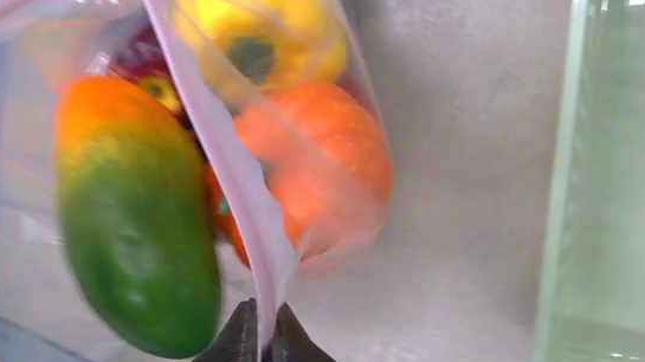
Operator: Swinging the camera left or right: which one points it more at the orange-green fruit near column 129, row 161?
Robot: Left.
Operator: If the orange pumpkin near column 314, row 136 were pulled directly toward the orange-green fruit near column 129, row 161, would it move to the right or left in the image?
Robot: Left.
